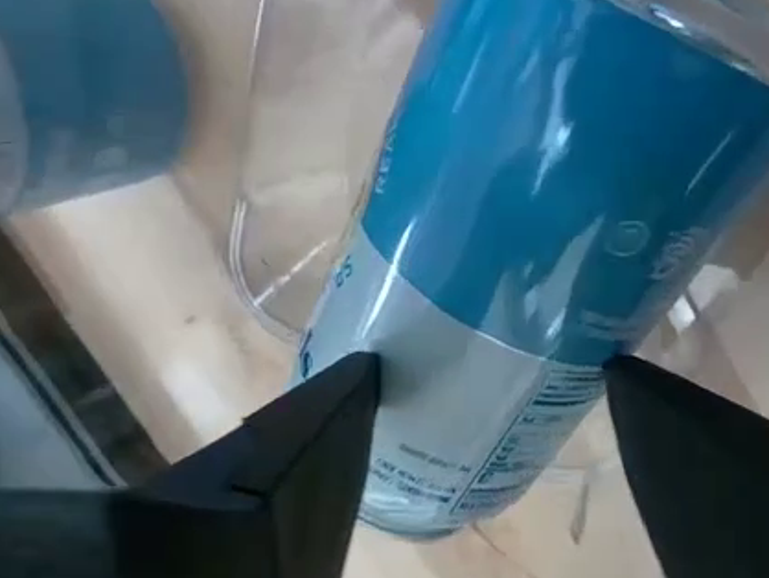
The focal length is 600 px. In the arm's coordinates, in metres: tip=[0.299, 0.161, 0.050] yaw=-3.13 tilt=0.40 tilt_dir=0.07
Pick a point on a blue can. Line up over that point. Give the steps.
Blue can: at (558, 256)
Going straight down, the gripper lands at: (498, 382)
Gap right in the image: about 0.011 m
Gap up in the image: about 0.030 m
Image right, in the arm's axes = (cos(yaw), sin(yaw)) = (cos(-3.13), sin(-3.13)) = (-1.000, -0.012)
Image up, in the arm's axes = (-sin(yaw), cos(yaw)) = (0.012, -1.000)
Move = gap right * image right + gap up * image up = 0.011 * (-1.000, -0.012) + 0.030 * (0.012, -1.000) = (-0.011, -0.030) m
Target = tip + move = (0.299, 0.161) + (-0.011, -0.030) = (0.288, 0.131) m
Distance to move = sqrt((-0.011)^2 + (-0.030)^2) = 0.032 m
Lined up before the move (within 0.02 m)? 0.032 >= 0.02, so no
